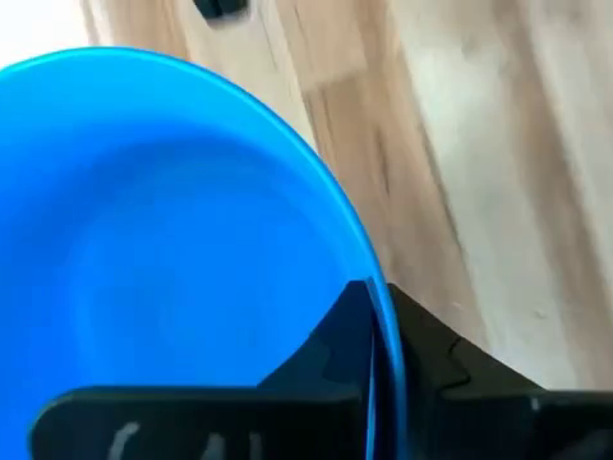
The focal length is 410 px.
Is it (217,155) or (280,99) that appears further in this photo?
(280,99)

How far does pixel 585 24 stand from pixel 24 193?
7.40 inches

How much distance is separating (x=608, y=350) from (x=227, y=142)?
143mm

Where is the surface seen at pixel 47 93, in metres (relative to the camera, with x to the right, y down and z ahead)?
(-0.065, -0.034, 0.109)

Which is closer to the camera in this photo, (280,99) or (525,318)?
(525,318)

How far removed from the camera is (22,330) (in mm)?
144

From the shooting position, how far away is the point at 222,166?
0.134 meters

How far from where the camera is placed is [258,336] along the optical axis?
0.456 ft

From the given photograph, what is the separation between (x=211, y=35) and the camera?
0.179 m

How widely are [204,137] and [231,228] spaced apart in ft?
0.099

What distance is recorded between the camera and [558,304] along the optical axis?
0.136 meters

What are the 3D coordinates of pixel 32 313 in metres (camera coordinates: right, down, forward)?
(-0.091, 0.028, 0.145)

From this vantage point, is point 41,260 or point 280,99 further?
point 280,99

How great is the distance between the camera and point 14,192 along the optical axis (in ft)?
0.429

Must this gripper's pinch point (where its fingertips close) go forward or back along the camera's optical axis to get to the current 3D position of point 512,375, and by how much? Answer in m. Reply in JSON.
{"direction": "back", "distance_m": 0.048}

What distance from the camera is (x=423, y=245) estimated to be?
15.2 centimetres

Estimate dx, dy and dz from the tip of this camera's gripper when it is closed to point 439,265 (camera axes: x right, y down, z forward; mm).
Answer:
(30, -7, 42)

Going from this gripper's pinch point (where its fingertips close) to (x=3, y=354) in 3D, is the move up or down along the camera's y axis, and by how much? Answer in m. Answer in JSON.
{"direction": "down", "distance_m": 0.020}

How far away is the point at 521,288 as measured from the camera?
140 millimetres

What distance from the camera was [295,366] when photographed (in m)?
0.063

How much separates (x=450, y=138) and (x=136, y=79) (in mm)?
103

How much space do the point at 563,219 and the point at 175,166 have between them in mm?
131

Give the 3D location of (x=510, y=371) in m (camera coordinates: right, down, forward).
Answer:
(0.032, 0.022, 0.061)

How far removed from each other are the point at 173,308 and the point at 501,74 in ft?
0.462

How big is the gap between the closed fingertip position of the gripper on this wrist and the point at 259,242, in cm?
4.7
